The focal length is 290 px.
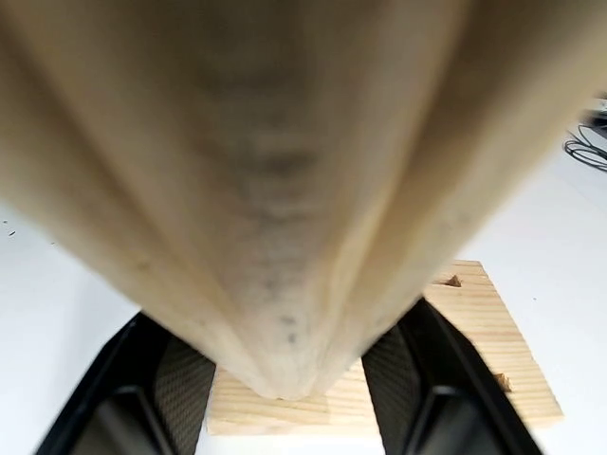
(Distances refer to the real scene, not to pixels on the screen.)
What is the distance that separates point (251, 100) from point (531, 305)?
1.034 feet

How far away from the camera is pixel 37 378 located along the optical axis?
7.03 inches

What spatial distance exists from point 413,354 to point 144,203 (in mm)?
58

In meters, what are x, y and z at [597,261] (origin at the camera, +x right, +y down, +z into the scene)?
(0.324, 0.019, 0.306)

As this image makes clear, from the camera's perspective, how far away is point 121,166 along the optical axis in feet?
0.173

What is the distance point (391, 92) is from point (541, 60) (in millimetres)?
26

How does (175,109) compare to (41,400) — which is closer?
(175,109)

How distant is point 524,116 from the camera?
5.1cm

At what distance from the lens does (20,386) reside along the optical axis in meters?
0.174

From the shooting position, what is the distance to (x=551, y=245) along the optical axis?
1.034 ft

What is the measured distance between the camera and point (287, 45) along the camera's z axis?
4.4 cm

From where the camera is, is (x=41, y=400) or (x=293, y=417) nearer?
(x=293, y=417)

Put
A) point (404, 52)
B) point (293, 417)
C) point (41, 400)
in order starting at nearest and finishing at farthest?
point (404, 52), point (293, 417), point (41, 400)

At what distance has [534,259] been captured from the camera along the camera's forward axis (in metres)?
0.298

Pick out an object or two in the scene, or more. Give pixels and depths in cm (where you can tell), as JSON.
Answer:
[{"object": "held leg", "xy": [284, 189], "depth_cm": 4.9}, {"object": "seat board", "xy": [474, 322]}]

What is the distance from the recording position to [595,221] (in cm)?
35.4

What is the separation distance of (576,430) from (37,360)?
0.364 metres

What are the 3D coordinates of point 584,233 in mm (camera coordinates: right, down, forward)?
(339, -12, 336)
